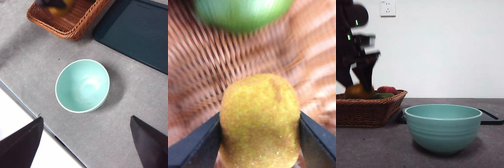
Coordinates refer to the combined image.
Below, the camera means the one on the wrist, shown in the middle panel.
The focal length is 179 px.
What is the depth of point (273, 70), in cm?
18.7
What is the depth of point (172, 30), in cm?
17.8
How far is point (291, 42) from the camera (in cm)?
18.6
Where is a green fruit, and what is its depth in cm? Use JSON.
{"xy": [243, 1], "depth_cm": 13.4}
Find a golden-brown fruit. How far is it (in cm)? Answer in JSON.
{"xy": [259, 120], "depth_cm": 10.0}
